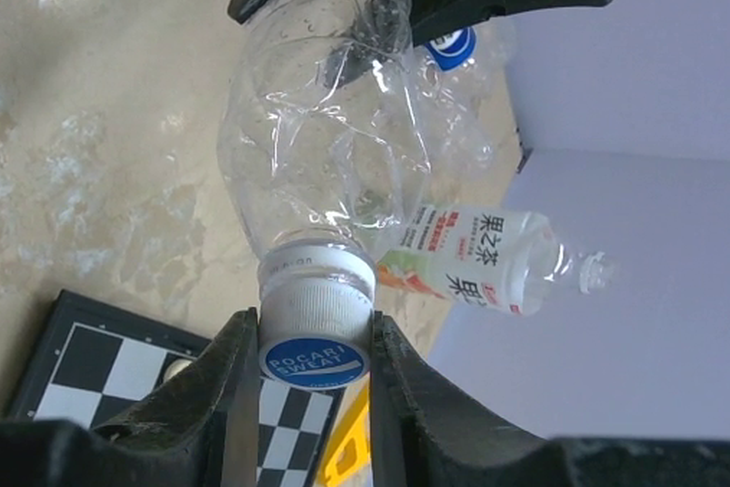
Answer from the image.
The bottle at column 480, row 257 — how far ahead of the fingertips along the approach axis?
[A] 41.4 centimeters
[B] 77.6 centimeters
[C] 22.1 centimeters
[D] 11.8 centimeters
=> C
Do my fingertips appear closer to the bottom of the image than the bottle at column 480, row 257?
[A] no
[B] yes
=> B
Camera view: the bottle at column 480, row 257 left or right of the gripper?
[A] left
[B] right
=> B
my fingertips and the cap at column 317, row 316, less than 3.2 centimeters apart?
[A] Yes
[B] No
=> A
